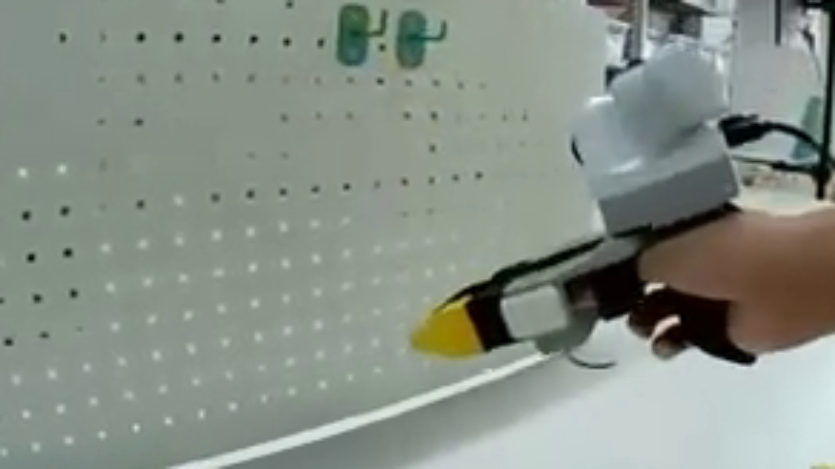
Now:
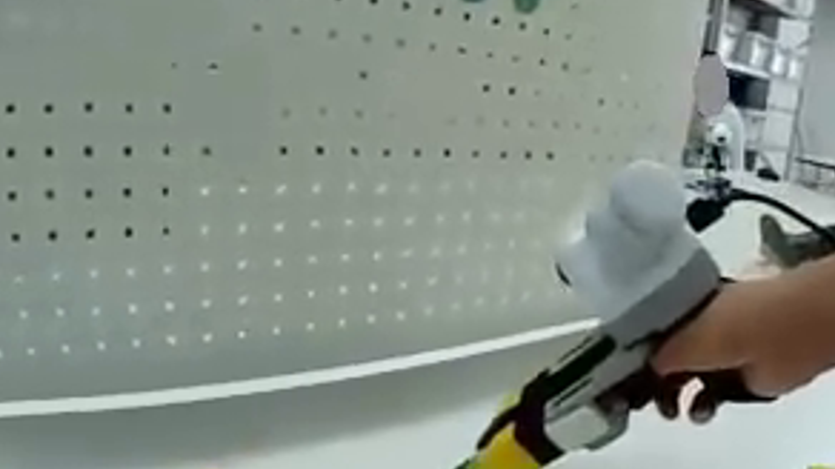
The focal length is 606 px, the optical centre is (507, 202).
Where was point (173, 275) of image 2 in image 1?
[93, 372]
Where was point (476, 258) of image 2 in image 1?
[390, 319]
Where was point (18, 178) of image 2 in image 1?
out of view
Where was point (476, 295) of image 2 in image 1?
[396, 355]
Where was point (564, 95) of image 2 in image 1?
[462, 146]
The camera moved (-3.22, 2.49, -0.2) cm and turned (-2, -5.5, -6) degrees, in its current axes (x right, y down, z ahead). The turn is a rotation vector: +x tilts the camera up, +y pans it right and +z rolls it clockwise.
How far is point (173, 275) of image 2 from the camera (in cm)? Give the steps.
Same point in image 1: (93, 372)
Lens distortion: too large to triangulate
Estimated depth ≈ 34.7 cm
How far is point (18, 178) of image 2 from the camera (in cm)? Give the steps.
Same point in image 1: out of view, so can't triangulate
Estimated depth ≈ 27.0 cm
